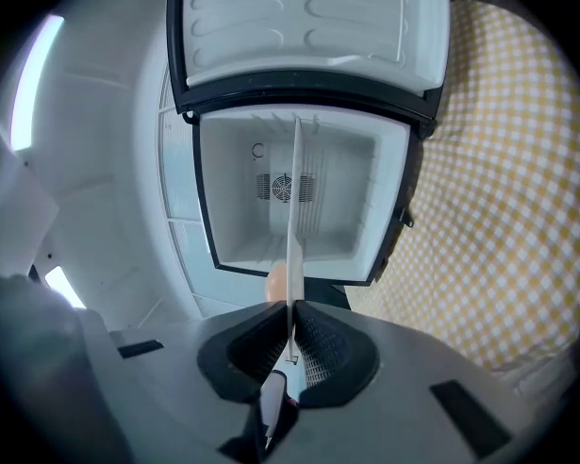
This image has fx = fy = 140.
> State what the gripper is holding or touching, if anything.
The gripper appears to be holding a thin, flat white object seen nearly edge-on.
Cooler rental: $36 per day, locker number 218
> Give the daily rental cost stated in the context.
$36 per day
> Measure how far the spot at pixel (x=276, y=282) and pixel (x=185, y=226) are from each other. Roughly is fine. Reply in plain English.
Close to 157cm.
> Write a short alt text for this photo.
A wrist-camera view of a black-fingered gripper in front of an open white container with dark edges, beside a yellow and white checked cloth.
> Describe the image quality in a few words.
Wide-angle distortion, dark corners, slightly soft
